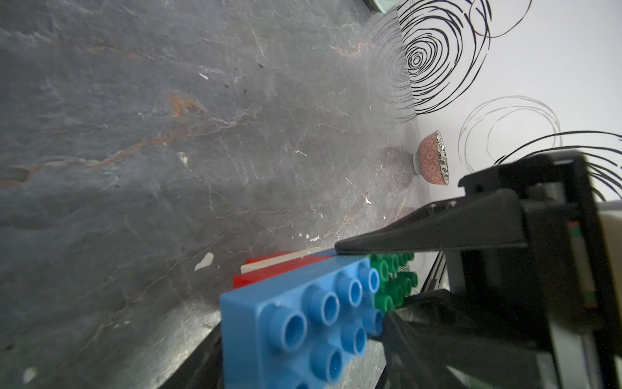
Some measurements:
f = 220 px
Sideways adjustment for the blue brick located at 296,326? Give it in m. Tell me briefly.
I'd say 0.003 m to the left.

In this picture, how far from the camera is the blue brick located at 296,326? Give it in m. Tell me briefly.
About 0.061 m.

